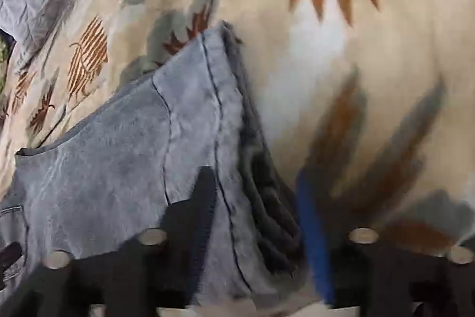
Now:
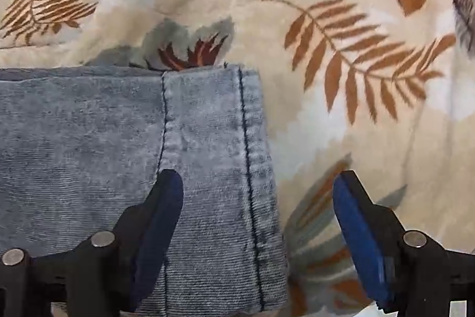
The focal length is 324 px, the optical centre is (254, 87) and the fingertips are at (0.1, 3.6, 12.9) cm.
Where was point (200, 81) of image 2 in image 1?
[176, 65]
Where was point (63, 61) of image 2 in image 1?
[105, 97]
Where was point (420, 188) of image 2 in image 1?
[463, 79]
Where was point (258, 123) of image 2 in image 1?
[225, 83]
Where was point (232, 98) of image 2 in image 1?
[202, 68]
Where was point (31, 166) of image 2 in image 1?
[100, 197]
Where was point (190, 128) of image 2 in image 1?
[183, 113]
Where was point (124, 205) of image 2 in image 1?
[150, 207]
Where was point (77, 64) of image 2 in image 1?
[111, 95]
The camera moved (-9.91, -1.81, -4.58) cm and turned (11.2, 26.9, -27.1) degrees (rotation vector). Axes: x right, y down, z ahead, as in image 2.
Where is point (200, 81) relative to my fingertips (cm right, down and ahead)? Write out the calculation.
Match in image 1: (176, 65)
Lens distortion: small
With the camera's turn undone = (176, 65) rotated by (-11.2, -26.9, 27.1) degrees = (-5, 46)
Parallax in x = -5 - 200 = -205 px
Pixels from centre = -5 - 254 = -259 px
Depth = (focal length × move right - pixels from centre × move ahead) / parallax = (324 × (-9.91) - (-259) × (-4.58)) / (-205) = (-3210.84 - 1186.22) / (-205) = -4397.06 / (-205) = 21.4 cm
Right of the camera = (x - centre x) × depth / focal length = (200 - 254) × 21.4 / 324 = -3.6 cm
Down from the camera = (y - centre y) × depth / focal length = (81 - 87) × 21.4 / 324 = -0.4 cm
Offset = (right, down, depth) - fingertips = (-3.6, -0.4, 21.4) - (0.1, 3.6, 12.9) = (-3.7, -4.0, 8.5) cm
Between the fingers? no
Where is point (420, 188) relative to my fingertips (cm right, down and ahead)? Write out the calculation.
Match in image 1: (463, 79)
Lens distortion: significant, but it mostly cancels in the depth
With the camera's turn undone = (463, 79) rotated by (-11.2, -26.9, 27.1) degrees = (265, 190)
Parallax in x = 265 - 420 = -155 px
Pixels from centre = 265 - 254 = 11 px
Depth = (focal length × move right - pixels from centre × move ahead) / parallax = (324 × (-9.91) - 11 × (-4.58)) / (-155) = (-3210.84 - (-50.38)) / (-155) = -3160.46 / (-155) = 20.4 cm
Right of the camera ≈ 12.0 cm
Down from the camera ≈ 7.3 cm
Offset = (right, down, depth) - fingertips = (12.0, 7.3, 20.4) - (0.1, 3.6, 12.9) = (11.9, 3.7, 7.5) cm
Between the fingers? no
